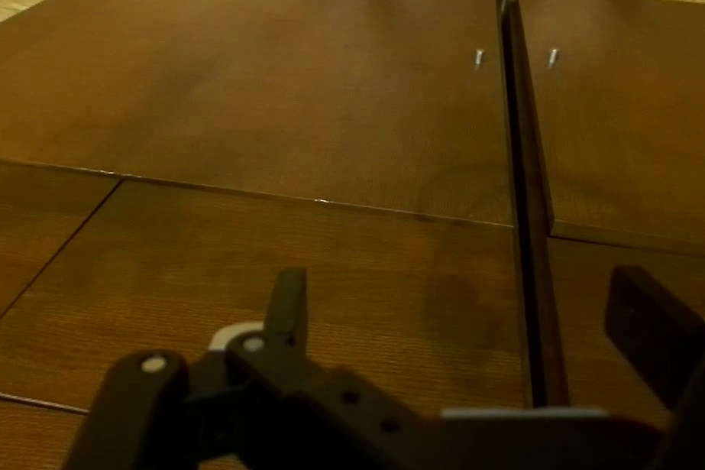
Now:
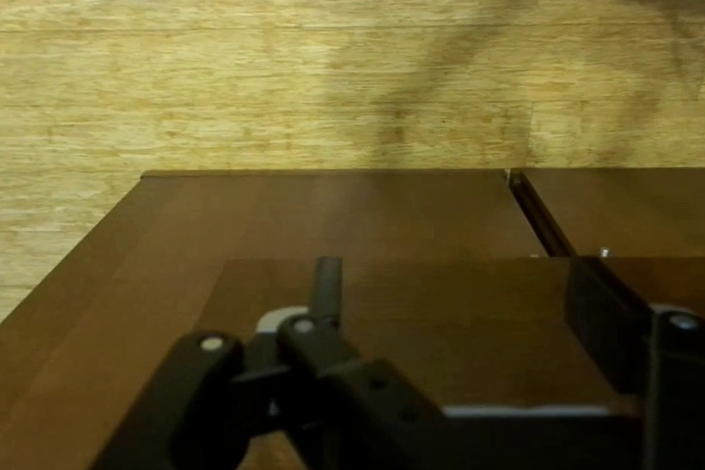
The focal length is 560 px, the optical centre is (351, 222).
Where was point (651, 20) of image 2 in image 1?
out of view
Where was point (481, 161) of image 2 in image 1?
out of view
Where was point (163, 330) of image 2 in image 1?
[91, 67]
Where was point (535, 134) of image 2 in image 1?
out of view
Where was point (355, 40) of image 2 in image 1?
out of view
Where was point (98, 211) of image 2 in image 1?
out of view
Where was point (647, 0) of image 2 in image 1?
out of view
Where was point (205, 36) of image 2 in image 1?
out of view
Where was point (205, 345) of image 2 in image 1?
on the gripper
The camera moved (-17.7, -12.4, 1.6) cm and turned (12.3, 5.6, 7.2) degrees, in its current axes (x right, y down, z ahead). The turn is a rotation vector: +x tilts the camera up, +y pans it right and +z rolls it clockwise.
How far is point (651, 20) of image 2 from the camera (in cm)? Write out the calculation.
In image 1: out of view, so can't triangulate
Estimated depth: about 100.0 cm
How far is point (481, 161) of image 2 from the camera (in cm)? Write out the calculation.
In image 1: out of view, so can't triangulate
Estimated depth: about 112.2 cm
